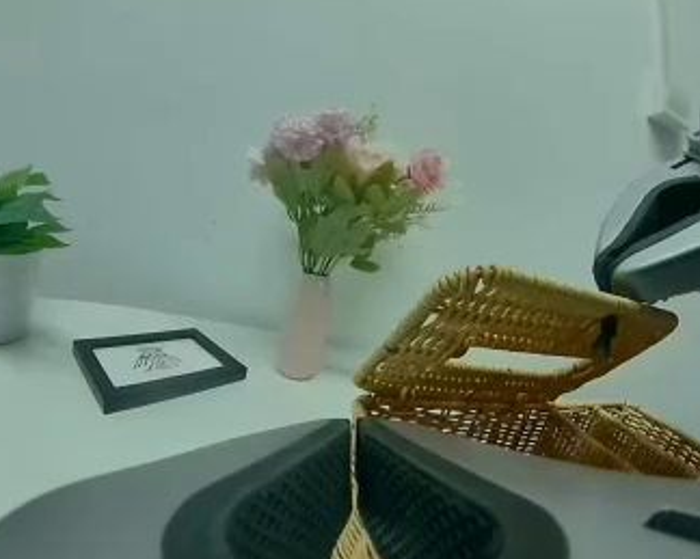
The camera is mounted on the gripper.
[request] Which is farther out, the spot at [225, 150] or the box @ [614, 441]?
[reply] The spot at [225, 150].
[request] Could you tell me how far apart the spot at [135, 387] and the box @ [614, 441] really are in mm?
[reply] 437 mm.
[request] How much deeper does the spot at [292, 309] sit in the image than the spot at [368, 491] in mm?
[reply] 277 mm.
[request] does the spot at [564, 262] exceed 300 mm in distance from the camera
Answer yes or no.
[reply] Yes.
